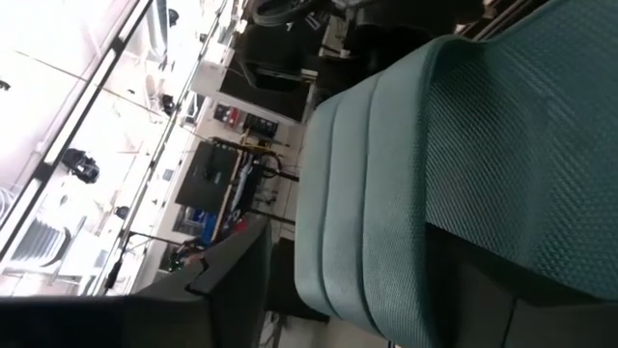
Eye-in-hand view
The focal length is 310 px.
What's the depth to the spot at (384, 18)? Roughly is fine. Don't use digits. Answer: Seven inches
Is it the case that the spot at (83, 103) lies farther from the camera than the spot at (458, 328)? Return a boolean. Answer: True
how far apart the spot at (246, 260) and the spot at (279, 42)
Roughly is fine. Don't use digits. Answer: Six inches
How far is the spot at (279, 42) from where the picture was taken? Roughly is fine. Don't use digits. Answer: Eight inches
